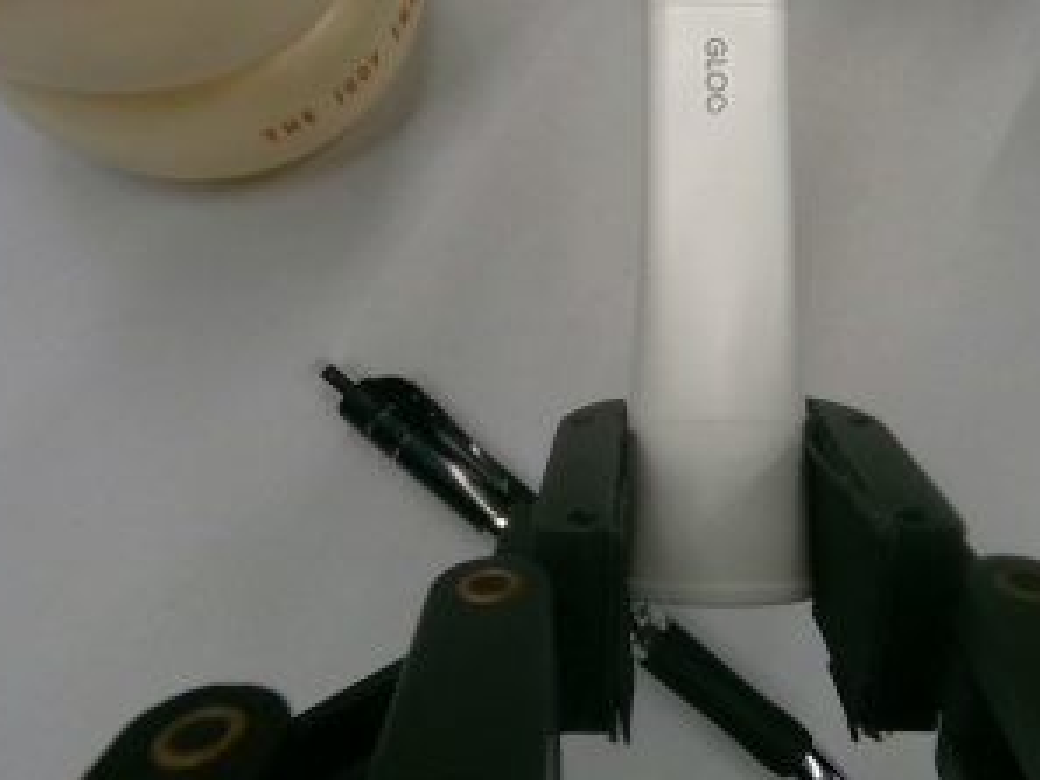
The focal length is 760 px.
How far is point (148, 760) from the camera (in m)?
0.053
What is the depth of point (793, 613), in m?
0.171
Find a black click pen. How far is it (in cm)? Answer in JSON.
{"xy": [386, 407], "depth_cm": 16.6}
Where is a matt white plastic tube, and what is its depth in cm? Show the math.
Location: (716, 393)
Edge pixels: (642, 302), (793, 302)
Apparent span = 793 - 642 = 151 px
Real span ≈ 1.6 cm
Depth = focal length × real span / apparent span = 760 × 1.6 / 151 = 8.1 cm
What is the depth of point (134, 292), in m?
0.178
